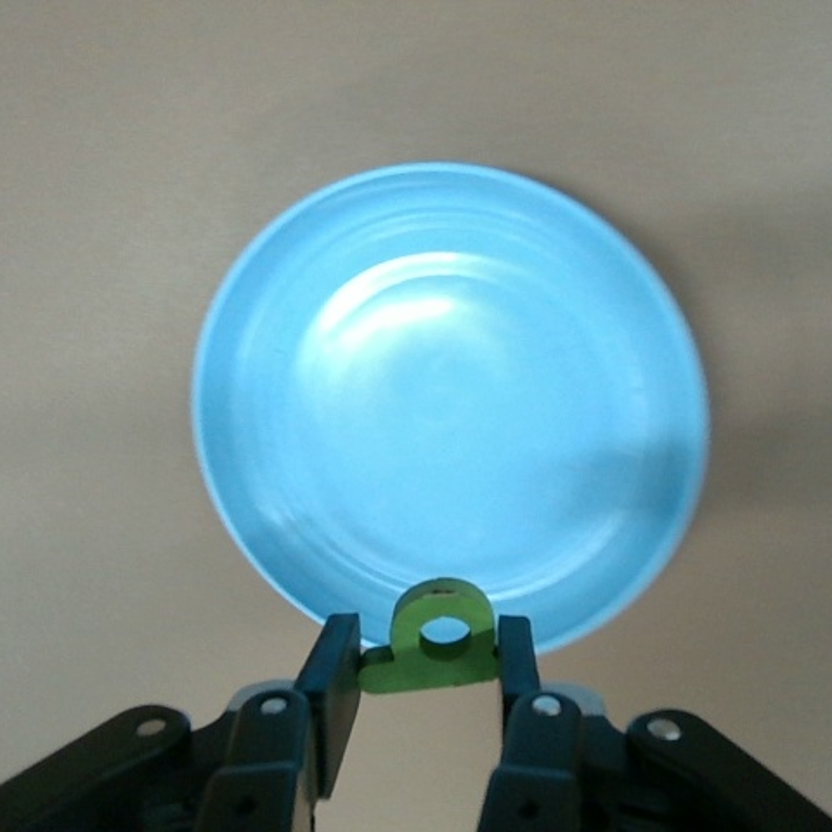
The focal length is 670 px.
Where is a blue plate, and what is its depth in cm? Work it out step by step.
Pixel: (449, 382)
Edge pixels: (195, 393), (706, 415)
Size in pixels = √((706 − 195)² + (415 − 393)²) = 511 px
True size ≈ 19.7 cm
Distance = focal length × true size ÷ size in pixels = 670 × 19.7 ÷ 511 = 25.8 cm
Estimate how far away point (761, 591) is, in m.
0.282
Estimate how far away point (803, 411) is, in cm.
26.0
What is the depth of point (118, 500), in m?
0.319
